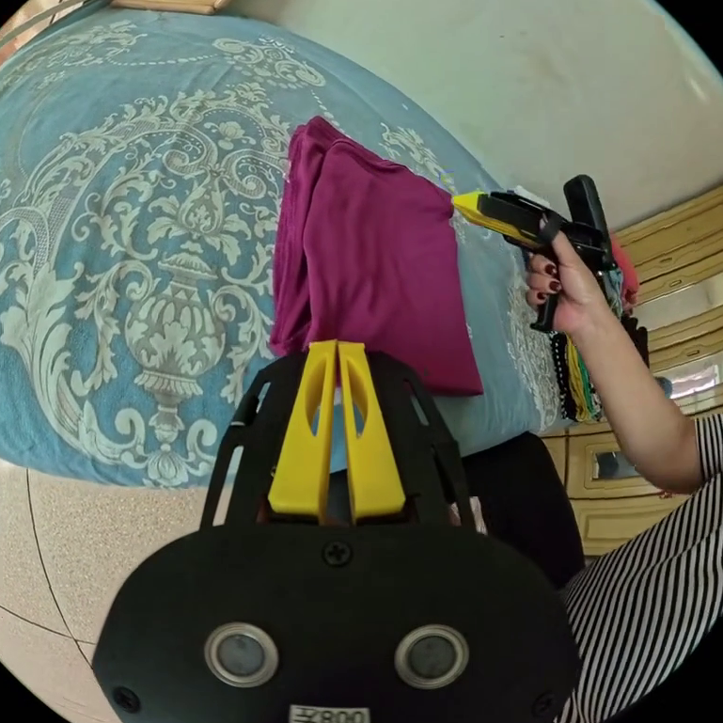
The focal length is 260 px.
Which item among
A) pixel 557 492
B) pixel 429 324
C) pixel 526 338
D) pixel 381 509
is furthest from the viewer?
pixel 526 338

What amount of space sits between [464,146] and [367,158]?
1.12 metres

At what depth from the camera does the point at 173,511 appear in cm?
67.4

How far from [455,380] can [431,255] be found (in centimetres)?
23.4

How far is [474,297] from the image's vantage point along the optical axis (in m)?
0.59

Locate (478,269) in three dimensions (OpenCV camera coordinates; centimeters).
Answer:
(31.9, -24.5, 65.9)

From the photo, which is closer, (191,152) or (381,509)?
(381,509)

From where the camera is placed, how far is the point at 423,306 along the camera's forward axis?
416 millimetres

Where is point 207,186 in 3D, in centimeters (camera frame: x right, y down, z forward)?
(-18.7, -21.7, 24.9)

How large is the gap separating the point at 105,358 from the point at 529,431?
893 millimetres

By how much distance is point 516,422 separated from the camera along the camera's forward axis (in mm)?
601

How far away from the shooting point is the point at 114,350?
16.6cm

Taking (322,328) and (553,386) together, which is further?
(553,386)

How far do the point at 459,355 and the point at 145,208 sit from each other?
0.50m

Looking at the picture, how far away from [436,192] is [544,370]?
0.76m

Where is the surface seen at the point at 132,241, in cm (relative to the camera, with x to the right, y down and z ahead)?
(-23.1, -12.3, 18.8)

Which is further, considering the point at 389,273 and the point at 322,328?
the point at 389,273

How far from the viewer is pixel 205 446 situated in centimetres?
20.2

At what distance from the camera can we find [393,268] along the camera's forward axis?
15.51 inches

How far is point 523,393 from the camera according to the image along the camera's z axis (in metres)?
0.65

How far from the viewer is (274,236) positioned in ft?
0.98

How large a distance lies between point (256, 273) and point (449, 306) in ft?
1.12

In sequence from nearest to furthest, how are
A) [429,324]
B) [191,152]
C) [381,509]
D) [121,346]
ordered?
1. [381,509]
2. [121,346]
3. [191,152]
4. [429,324]
